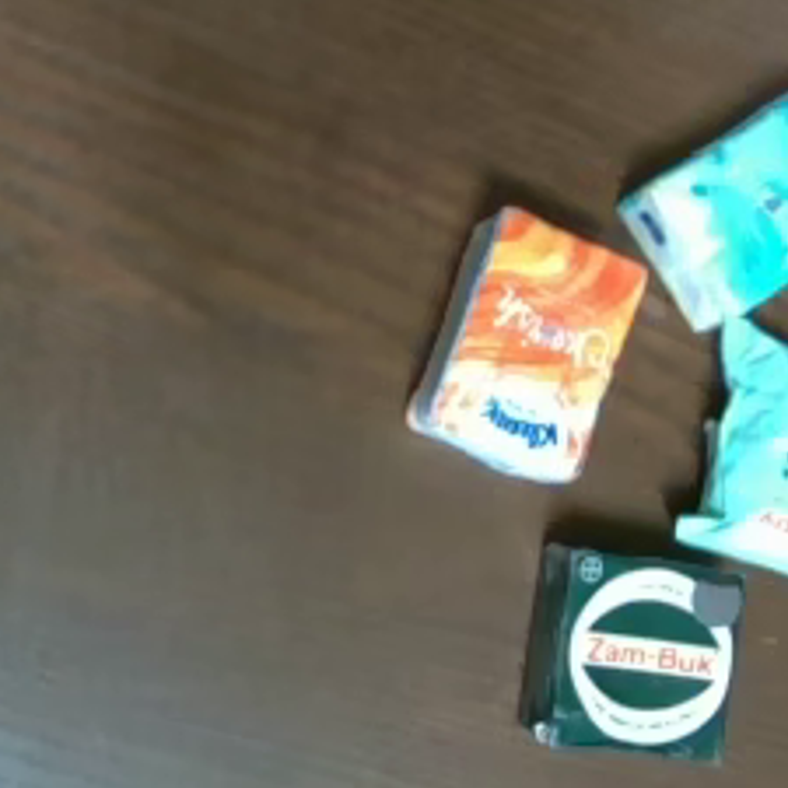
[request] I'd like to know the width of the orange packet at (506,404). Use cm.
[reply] 5 cm.
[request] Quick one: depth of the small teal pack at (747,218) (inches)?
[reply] 14 in.
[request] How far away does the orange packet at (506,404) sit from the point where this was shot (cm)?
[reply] 35 cm.
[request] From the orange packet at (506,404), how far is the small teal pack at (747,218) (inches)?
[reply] 4 in.
